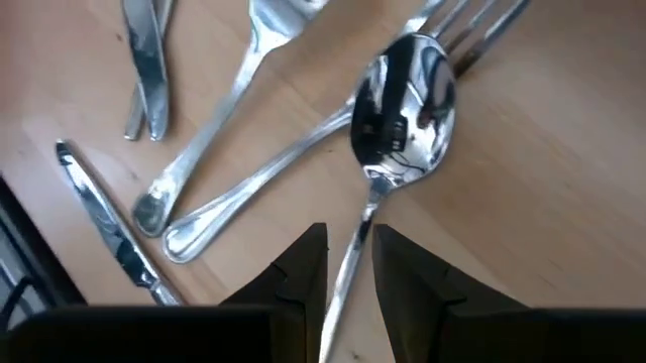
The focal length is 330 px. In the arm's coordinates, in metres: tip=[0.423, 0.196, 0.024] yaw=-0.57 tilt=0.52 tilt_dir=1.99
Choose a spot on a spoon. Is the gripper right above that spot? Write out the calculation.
Spoon: at (405, 101)
Where the gripper would land: (375, 224)
Gap right in the image ≈ 0.012 m
Gap up in the image ≈ 0.046 m
Image right, in the arm's axes = (cos(yaw), sin(yaw)) = (cos(-0.57), sin(-0.57)) = (0.842, -0.540)
Image up, in the arm's axes = (-sin(yaw), cos(yaw)) = (0.540, 0.842)
Move = gap right × image right + gap up × image up = 0.012 × (0.842, -0.540) + 0.046 × (0.540, 0.842) = (0.035, 0.032) m
Target = tip + move = (0.423, 0.196) + (0.035, 0.032) = (0.458, 0.228) m
Distance to move = √(0.035² + 0.032²) = 0.047 m
Lined up (within 0.02 m)? 0.047 ≥ 0.02, so no
